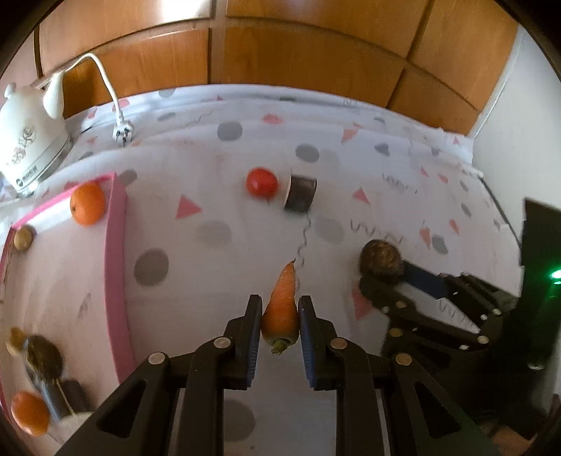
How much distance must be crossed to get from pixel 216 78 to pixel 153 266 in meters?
0.345

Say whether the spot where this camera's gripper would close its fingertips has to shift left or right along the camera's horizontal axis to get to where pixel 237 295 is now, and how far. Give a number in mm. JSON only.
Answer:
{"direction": "left", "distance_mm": 28}

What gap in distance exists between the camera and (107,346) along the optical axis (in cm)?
10.2

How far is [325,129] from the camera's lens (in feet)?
0.842

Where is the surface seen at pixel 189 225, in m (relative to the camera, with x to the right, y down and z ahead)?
(-0.074, -0.016, 0.168)

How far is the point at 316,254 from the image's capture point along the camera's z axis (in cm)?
17.7

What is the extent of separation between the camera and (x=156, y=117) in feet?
0.851

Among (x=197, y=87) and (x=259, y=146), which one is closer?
(x=259, y=146)

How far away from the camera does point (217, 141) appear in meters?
0.226

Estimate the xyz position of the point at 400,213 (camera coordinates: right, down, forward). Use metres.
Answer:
(0.145, -0.037, 0.227)

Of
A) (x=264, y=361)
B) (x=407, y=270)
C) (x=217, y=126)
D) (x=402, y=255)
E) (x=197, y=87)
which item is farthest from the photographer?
(x=197, y=87)

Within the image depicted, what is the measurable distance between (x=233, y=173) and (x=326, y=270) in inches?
5.20

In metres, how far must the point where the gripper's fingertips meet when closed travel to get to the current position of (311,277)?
0.043

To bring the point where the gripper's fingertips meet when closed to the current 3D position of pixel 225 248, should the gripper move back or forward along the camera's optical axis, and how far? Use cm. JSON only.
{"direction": "forward", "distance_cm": 3.3}

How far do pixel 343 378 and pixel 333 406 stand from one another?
0.079 m

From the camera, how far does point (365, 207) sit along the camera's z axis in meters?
0.221

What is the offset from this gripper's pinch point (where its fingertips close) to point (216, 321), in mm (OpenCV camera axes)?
(-41, 16, 2)

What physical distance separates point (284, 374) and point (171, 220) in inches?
5.84

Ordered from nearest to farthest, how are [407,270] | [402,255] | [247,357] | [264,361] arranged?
[247,357], [264,361], [407,270], [402,255]

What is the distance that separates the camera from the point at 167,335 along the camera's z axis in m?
0.120

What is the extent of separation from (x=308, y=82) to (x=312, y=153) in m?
0.207

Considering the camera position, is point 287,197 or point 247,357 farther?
point 287,197

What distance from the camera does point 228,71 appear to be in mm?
280

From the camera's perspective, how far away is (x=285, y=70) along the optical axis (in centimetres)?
29.6

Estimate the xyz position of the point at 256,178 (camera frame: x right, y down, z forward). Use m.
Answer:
(-0.019, -0.059, 0.186)

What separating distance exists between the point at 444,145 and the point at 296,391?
2.001ft

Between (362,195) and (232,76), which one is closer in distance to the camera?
(362,195)
